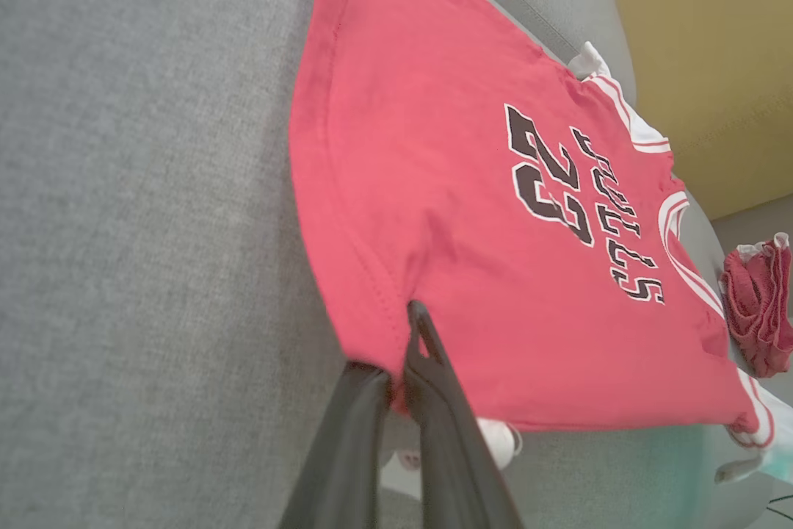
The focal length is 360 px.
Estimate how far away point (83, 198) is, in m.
0.11
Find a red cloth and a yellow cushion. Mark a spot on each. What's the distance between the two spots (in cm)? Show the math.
Red cloth: pixel (757, 267), depth ≈ 41.6 cm
Yellow cushion: pixel (750, 67), depth ≈ 56.5 cm
Difference across the image ≈ 37.8 cm
Depth difference = 56.5 - 41.6 = 14.9 cm
Distance = sqrt(difference across the image^2 + depth difference^2) = sqrt(37.8^2 + 14.9^2) = 40.6 cm
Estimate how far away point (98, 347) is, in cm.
10.2
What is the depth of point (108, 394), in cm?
10.1
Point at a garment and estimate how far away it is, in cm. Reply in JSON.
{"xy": [493, 200], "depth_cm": 19.8}
